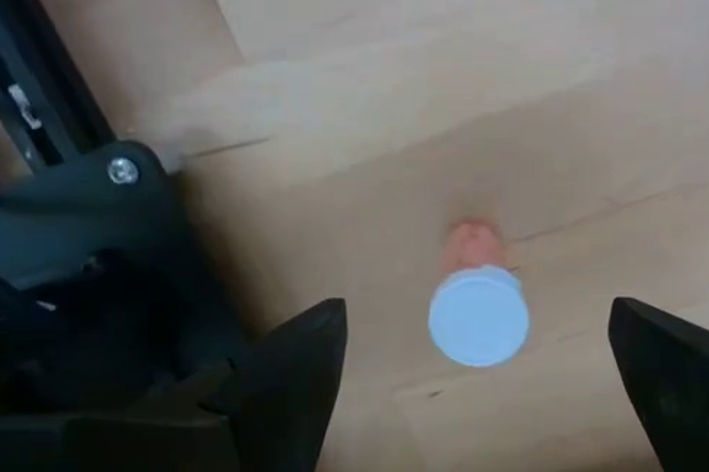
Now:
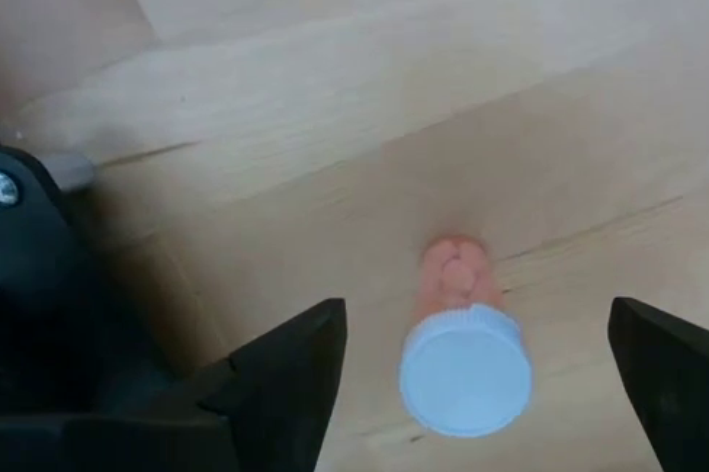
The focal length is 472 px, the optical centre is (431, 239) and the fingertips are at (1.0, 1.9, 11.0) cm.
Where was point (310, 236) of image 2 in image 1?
[353, 216]
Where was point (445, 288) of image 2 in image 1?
[463, 262]
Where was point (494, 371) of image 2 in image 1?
[500, 314]
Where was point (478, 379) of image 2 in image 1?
[488, 320]
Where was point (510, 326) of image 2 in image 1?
[514, 281]
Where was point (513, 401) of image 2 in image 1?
[514, 338]
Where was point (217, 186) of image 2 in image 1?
[278, 175]
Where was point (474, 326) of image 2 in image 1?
[486, 279]
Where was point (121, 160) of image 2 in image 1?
[206, 152]
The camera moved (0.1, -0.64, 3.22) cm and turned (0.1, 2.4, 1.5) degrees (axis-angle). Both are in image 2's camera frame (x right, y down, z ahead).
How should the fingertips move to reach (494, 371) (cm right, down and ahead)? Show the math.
Same point in image 1: (500, 314)
Lens distortion: small
Corrected for the turn = (500, 314) rotated by (-0.1, -2.4, -1.5) degrees = (482, 313)
Parallax in y = 313 - 371 = -58 px
Pixels from centre = 313 - 239 = 74 px
Depth = (focal length · move down - pixels from centre · move ahead) / parallax = (472 · (-0.64) - 74 · 3.22) / (-58) = (-302.08 - 238.28) / (-58) = -540.36 / (-58) = 9.3 cm
Right of the camera = (x - centre x) · depth / focal length = (494 - 431) · 9.3 / 472 = 1.2 cm
Down from the camera = (y - centre y) · depth / focal length = (371 - 239) · 9.3 / 472 = 2.6 cm
From the fingertips = (right, down, depth) - fingertips = (1.2, 2.6, 9.3) - (1.0, 1.9, 11.0) = (0.2, 0.7, -1.7) cm
Would the fingertips close on that exact spot? yes
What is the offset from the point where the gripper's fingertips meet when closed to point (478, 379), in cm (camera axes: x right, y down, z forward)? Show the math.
Same point in image 1: (488, 320)
Lens distortion: small
Corrected for the turn = (488, 320) rotated by (-0.1, -2.4, -1.5) degrees = (470, 319)
Parallax in y = 319 - 379 = -60 px
Pixels from centre = 319 - 239 = 80 px
Depth = (focal length · move down - pixels from centre · move ahead) / parallax = (472 · (-0.64) - 80 · 3.22) / (-60) = (-302.08 - 257.6) / (-60) = -559.68 / (-60) = 9.3 cm
Right of the camera = (x - centre x) · depth / focal length = (478 - 431) · 9.3 / 472 = 0.9 cm
Down from the camera = (y - centre y) · depth / focal length = (379 - 239) · 9.3 / 472 = 2.8 cm
From the fingertips = (right, down, depth) - fingertips = (0.9, 2.8, 9.3) - (1.0, 1.9, 11.0) = (-0.1, 0.9, -1.7) cm
Would the fingertips close on that exact spot? yes
